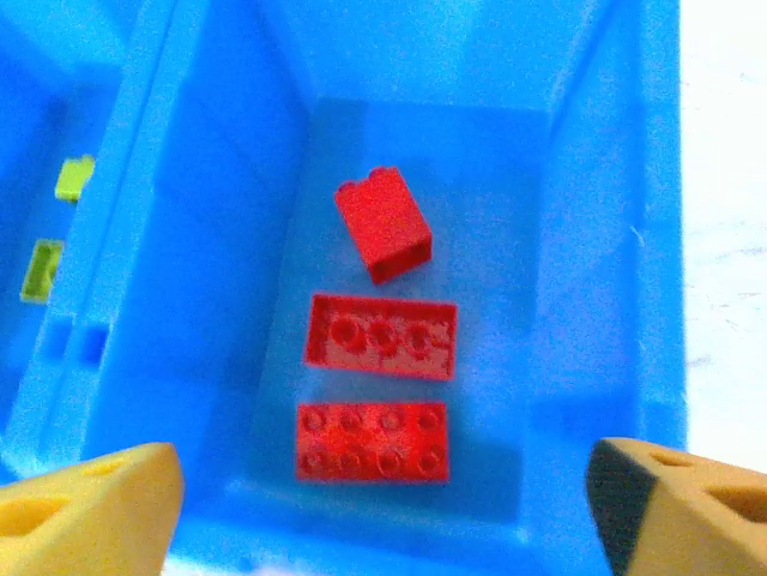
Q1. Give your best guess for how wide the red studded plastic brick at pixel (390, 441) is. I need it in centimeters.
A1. 3.1 centimeters

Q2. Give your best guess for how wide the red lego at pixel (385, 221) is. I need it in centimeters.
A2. 3.1 centimeters

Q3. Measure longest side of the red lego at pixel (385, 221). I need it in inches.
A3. 1.8 inches

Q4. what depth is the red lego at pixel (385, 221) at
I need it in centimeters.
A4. 20.6 centimeters

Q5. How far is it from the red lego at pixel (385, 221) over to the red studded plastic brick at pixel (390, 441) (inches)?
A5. 3.7 inches

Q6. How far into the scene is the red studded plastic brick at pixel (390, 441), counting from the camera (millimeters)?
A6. 195 millimeters

